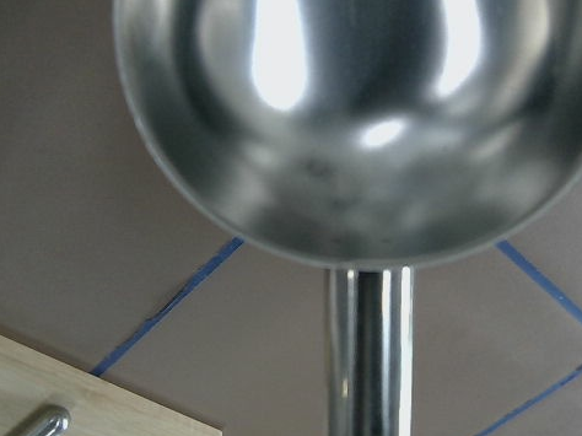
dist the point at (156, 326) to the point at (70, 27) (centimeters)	25.8
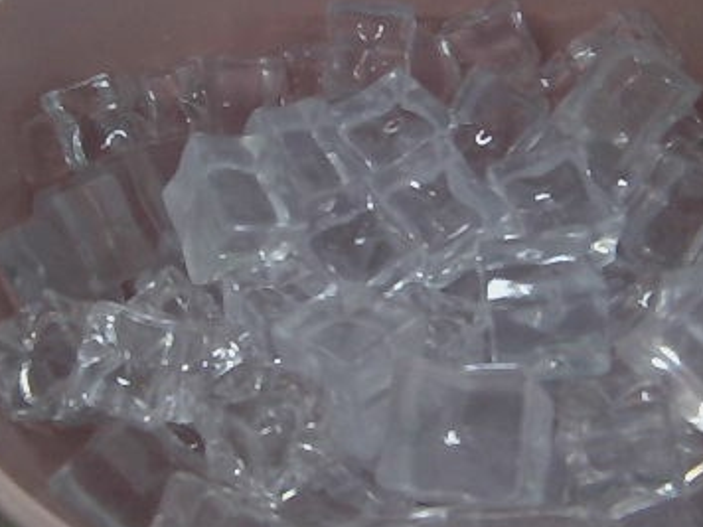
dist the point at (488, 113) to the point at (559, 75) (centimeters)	2.4
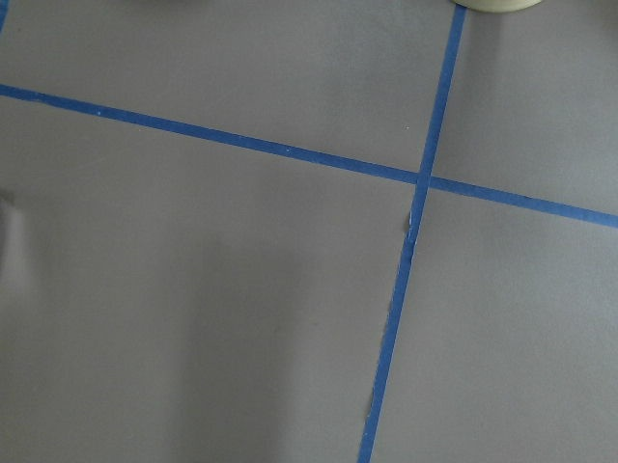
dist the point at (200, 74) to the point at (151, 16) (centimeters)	7.1
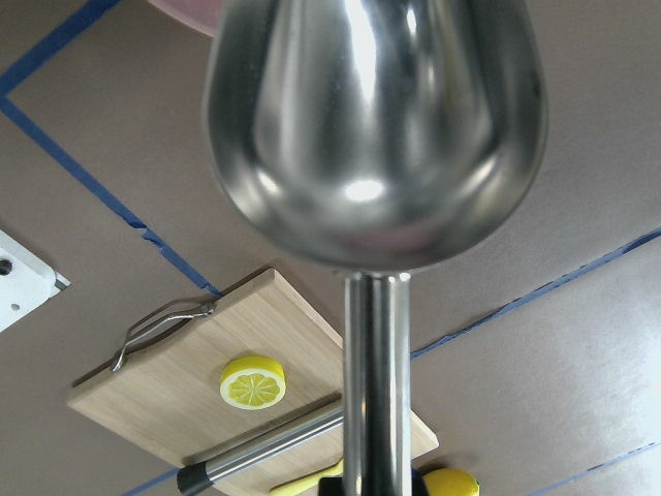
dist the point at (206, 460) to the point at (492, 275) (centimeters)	35.2
